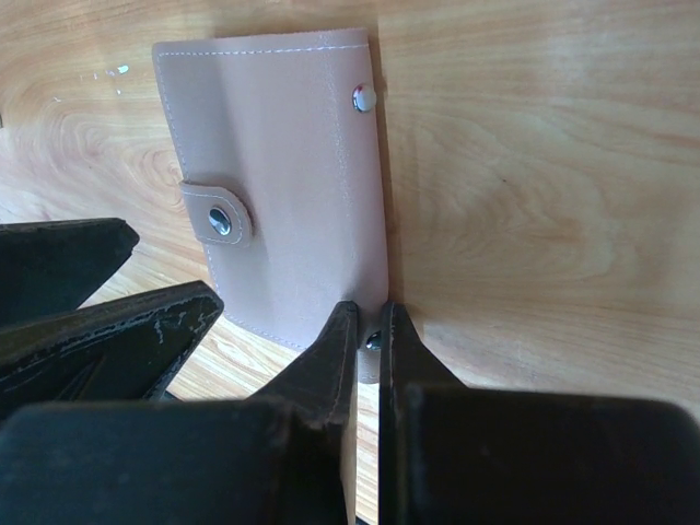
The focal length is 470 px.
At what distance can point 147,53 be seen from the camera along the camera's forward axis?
0.181m

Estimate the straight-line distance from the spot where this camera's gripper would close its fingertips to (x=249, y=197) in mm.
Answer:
50

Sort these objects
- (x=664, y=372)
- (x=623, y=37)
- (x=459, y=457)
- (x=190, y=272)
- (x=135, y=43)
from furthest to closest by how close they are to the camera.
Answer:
(x=190, y=272) → (x=135, y=43) → (x=664, y=372) → (x=623, y=37) → (x=459, y=457)

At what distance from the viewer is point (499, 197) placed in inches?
4.44

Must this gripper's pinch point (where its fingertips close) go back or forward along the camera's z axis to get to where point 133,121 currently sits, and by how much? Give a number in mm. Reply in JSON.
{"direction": "forward", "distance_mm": 59}

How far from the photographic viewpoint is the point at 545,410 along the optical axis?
3.3cm

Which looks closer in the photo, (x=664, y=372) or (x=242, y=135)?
(x=664, y=372)

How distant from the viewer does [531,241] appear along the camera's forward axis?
11.2cm

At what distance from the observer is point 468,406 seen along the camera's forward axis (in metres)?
0.033

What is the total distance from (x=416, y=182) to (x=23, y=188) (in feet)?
1.122

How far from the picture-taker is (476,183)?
0.115 m

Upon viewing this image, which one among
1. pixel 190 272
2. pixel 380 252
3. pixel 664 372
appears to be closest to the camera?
pixel 664 372

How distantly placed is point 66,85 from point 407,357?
0.232 metres

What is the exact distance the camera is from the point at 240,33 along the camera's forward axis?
0.476 feet

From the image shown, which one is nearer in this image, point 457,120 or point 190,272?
point 457,120

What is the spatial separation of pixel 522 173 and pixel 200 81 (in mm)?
97

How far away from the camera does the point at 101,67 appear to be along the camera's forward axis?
207 mm

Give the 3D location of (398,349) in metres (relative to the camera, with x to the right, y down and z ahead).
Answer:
(0.011, 0.019, 0.103)

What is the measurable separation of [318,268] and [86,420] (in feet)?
0.376

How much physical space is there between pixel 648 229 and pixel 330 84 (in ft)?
0.260

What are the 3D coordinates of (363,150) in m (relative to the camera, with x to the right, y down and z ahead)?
(0.004, -0.030, 0.124)

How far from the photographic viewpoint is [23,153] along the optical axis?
318 millimetres

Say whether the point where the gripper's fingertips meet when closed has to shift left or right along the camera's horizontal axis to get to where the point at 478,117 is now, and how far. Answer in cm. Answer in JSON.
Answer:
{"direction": "right", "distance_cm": 3.0}

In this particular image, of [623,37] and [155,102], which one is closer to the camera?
[623,37]

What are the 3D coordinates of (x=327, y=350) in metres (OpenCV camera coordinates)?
(-0.005, 0.019, 0.103)

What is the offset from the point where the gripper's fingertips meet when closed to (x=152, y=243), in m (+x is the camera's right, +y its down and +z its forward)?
(-0.103, -0.027, 0.099)

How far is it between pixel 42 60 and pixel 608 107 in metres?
0.266
